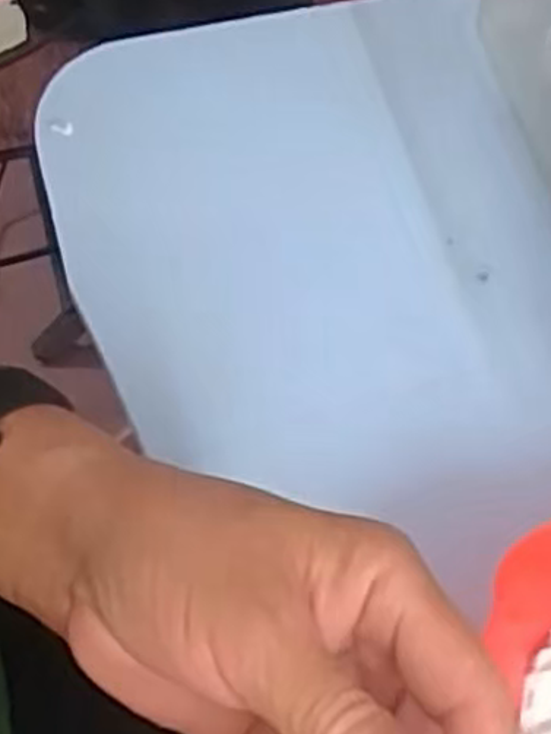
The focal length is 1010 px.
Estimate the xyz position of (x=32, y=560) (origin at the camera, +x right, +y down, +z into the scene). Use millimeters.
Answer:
(-64, 50, 274)

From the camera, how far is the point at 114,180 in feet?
1.472

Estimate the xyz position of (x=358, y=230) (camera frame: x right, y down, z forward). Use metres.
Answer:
(0.038, -0.062, 0.454)

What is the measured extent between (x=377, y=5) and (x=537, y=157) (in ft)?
0.373

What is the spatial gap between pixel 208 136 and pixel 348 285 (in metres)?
0.097

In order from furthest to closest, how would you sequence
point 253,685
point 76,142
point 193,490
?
point 76,142 > point 193,490 > point 253,685

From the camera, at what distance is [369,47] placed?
18.58 inches

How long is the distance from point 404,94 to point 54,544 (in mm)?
285

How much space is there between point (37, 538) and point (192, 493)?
0.045 metres

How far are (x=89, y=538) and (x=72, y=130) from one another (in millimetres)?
240

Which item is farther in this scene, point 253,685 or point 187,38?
point 187,38

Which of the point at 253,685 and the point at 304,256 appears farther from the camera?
the point at 304,256

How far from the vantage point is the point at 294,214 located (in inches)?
18.05

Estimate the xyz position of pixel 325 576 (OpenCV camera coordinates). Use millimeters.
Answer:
(12, 50, 257)

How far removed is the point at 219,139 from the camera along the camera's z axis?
0.462 m

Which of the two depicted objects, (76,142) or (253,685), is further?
(76,142)

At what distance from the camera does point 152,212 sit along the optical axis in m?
0.451

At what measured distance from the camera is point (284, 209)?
459 millimetres

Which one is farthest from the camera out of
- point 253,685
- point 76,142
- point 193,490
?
point 76,142

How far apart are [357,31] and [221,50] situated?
67mm

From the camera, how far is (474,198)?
0.449 meters

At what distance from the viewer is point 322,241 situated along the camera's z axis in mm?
455

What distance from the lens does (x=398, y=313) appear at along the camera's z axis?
0.441m
